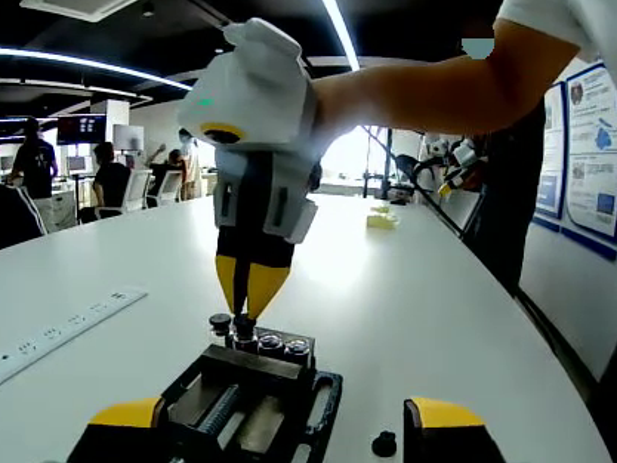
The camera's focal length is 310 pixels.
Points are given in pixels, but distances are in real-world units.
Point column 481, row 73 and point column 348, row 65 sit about 5.169 metres from each other.
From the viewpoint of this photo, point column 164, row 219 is 0.980 metres away.
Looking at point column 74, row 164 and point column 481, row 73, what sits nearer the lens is point column 481, row 73.
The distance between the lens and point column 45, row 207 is 2.069 metres.
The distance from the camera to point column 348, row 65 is 4.674 metres.
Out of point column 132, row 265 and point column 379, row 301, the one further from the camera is point column 132, row 265.
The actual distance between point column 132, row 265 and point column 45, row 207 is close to 2.556 metres.
